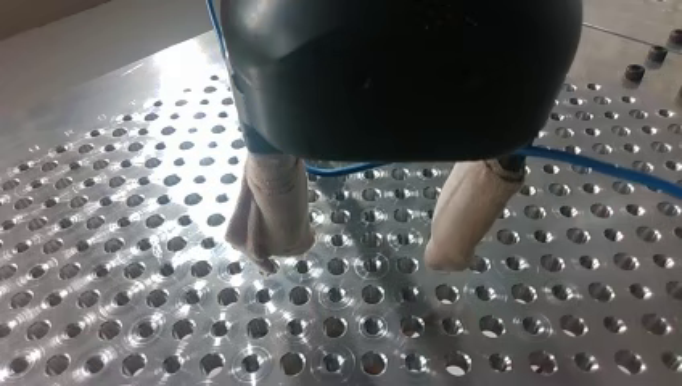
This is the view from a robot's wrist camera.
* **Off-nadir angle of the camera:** 47 deg
